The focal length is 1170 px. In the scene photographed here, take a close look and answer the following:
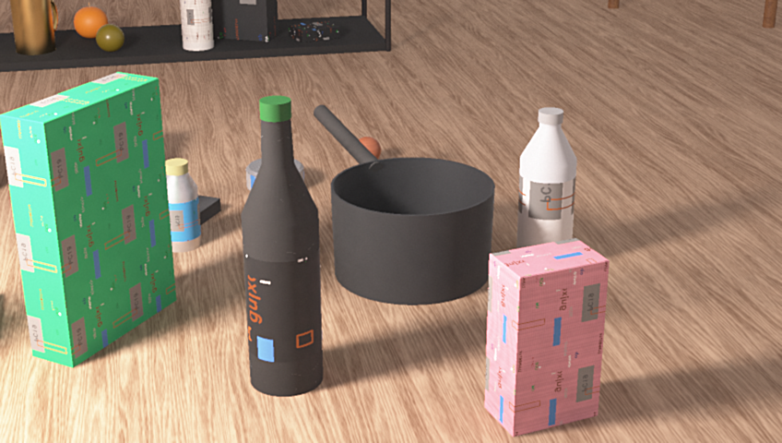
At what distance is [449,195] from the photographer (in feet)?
4.98

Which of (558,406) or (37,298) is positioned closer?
(558,406)

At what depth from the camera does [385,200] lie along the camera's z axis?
1528 mm

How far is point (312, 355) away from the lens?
118.6cm

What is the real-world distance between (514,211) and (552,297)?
22.71 inches

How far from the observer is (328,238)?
5.124 ft

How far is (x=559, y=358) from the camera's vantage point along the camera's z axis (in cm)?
110.7

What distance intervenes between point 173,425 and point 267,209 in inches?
9.07

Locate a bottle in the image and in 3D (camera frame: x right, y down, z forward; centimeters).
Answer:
(546, 184), at (18.8, -4.5, 141.6)

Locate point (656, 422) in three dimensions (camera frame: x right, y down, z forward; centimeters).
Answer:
(25.9, 19.6, 114.3)

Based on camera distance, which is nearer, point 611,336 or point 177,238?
point 611,336

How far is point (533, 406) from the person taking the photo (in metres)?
1.11

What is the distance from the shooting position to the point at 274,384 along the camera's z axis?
1184mm

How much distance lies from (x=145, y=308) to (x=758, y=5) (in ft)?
6.76

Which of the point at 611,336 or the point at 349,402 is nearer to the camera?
the point at 349,402

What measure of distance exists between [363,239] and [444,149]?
0.56 metres

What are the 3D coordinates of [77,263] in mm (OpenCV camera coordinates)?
(-326, 44, 1219)

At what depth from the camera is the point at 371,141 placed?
1811 millimetres
